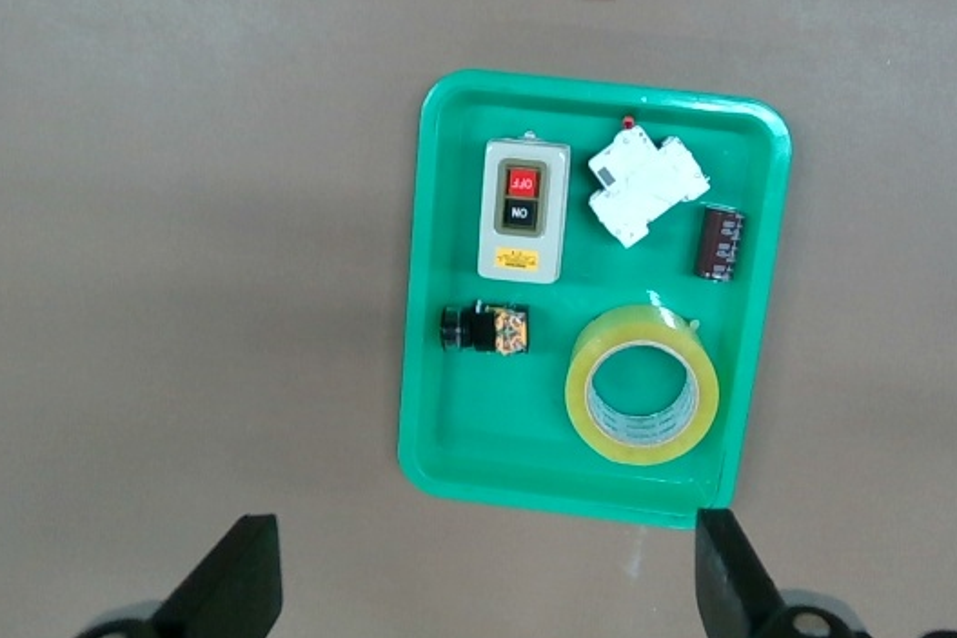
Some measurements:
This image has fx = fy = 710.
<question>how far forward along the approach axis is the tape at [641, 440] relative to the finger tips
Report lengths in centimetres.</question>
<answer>36.1 cm</answer>
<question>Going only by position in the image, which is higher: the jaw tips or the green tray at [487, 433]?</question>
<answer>the green tray at [487, 433]</answer>
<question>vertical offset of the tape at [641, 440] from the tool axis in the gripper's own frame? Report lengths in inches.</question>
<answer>down: 4.2 in</answer>
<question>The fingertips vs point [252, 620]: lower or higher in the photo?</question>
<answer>higher</answer>
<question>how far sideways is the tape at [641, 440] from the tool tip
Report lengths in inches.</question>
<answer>right: 3.5 in</answer>
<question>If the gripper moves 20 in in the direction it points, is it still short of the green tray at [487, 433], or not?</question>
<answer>no</answer>
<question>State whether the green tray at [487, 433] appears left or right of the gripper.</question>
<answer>left</answer>
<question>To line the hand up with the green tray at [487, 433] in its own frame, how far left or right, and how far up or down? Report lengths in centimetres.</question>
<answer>left: 3.0 cm; down: 11.8 cm</answer>
